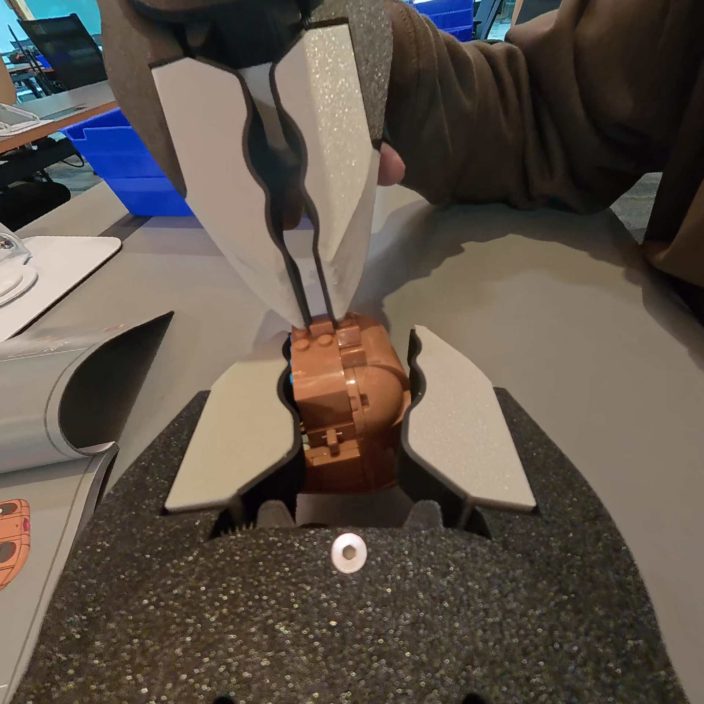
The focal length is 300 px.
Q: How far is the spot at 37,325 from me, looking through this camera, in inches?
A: 11 inches.
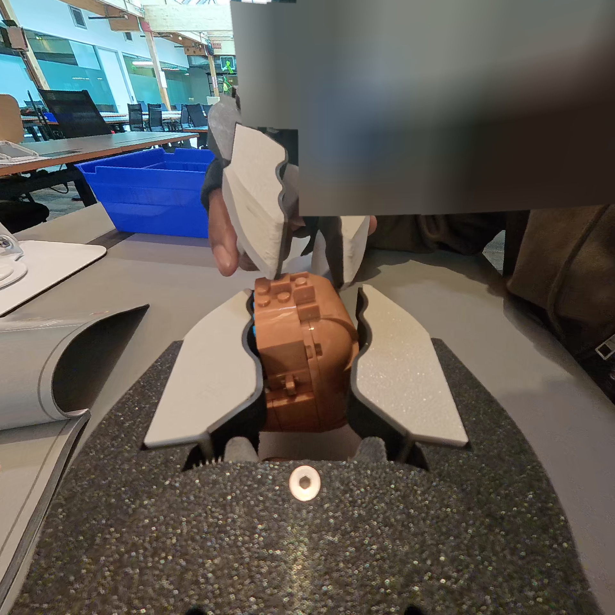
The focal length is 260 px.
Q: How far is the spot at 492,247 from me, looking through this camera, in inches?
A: 17 inches.
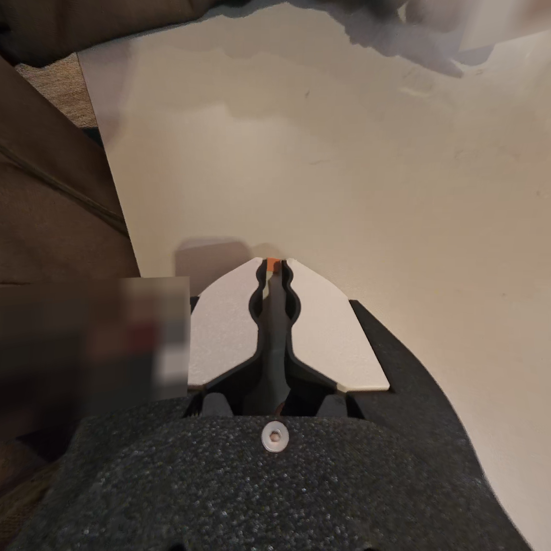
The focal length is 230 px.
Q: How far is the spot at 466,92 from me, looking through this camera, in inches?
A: 7 inches.
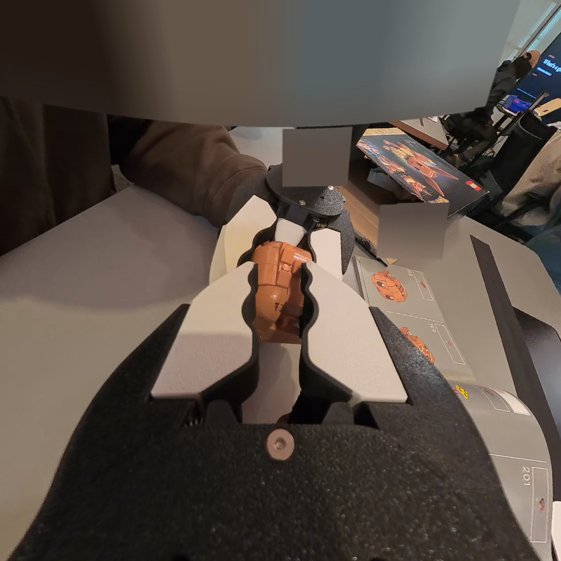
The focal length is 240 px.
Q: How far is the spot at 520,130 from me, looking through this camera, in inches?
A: 61 inches.
